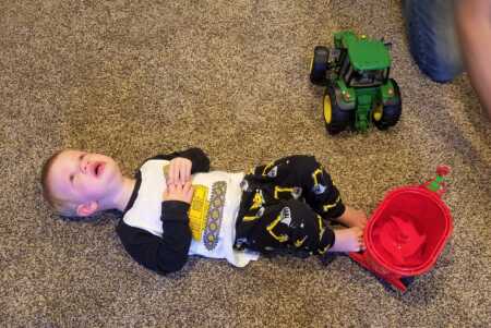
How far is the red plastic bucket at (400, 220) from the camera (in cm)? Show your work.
Edge pixels: (448, 166), (375, 275)
Actual size ≈ 30.2 cm
Size in pixels = √((448 − 375)² + (275 − 166)²) = 131 px
Focal length ≈ 490 px
Distance from the camera = focal length × actual size ÷ size in pixels = 490 × 30.2 ÷ 131 = 113.0 cm
